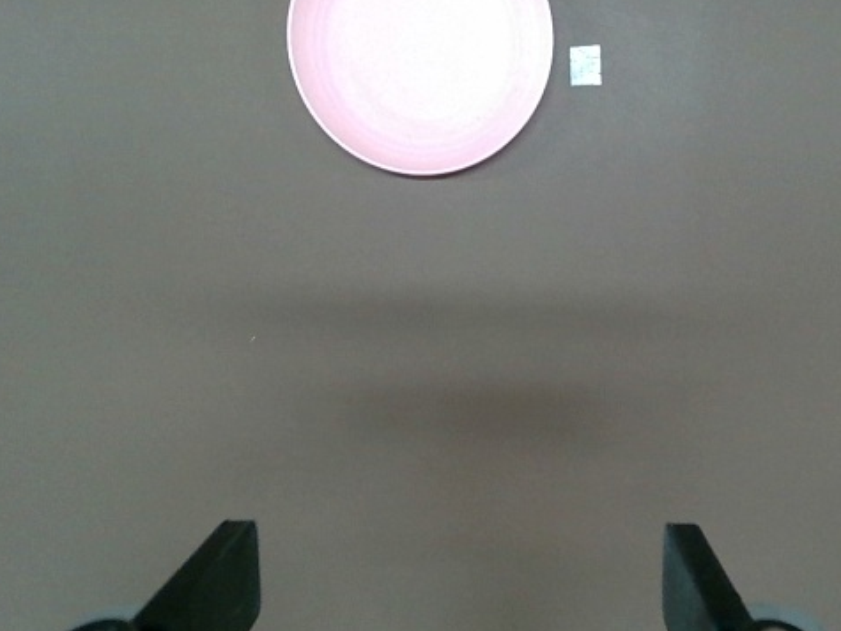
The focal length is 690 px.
[request] If the small white tag stays put, must the gripper move to the right to align with it? (Y/N)
[reply] Y
[request] As seen in this image, should the gripper go down or up to get clear of the small white tag?
[reply] down
[request] Does forward motion of 80 centimeters put the gripper's fingertips on the far side of the point level with the pink plate near (418, 34)? (Y/N)
[reply] Y
[request] To put the pink plate near (418, 34) where the small white tag is, should it go right or left in the photo?
[reply] right
[request] Quick one: down or up in the image to get the gripper lined up with the pink plate near (418, 34)?
[reply] up
